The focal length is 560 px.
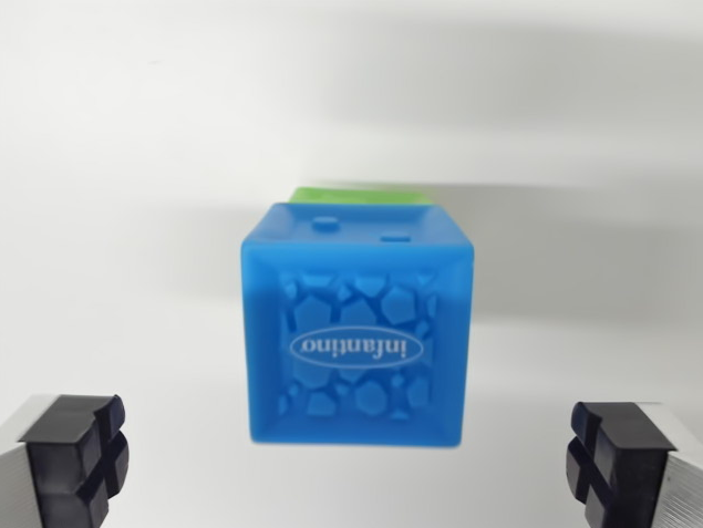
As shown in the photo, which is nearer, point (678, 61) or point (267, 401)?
point (267, 401)

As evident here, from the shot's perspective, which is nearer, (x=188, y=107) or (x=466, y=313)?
(x=466, y=313)

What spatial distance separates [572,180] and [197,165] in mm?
150

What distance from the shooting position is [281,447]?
26.2 centimetres

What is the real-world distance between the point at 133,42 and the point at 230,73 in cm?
3.7

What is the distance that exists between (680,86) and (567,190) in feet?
0.182

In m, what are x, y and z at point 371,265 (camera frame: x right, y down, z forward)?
(0.005, 0.000, 0.127)

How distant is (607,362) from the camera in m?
0.247

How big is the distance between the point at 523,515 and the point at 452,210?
155 millimetres

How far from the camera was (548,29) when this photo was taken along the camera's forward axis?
20.9cm

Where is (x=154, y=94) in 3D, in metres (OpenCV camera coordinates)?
(-0.076, -0.065, 0.218)

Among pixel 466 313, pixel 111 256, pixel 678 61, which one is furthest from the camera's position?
pixel 111 256

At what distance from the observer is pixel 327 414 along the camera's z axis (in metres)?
0.138

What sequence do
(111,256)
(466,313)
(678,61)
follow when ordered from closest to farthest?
(466,313) → (678,61) → (111,256)

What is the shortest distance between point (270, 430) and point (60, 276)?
0.150 meters

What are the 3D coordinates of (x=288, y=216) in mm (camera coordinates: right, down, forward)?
(-18, -13, 157)

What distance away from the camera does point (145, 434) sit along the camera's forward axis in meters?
0.261

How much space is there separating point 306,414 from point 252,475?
14.8 centimetres

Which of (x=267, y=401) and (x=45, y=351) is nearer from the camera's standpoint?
(x=267, y=401)

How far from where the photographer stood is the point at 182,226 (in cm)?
23.3

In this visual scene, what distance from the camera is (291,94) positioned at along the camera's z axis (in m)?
0.217

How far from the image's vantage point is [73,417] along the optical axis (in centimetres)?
10.2

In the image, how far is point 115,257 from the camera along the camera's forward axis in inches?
9.35
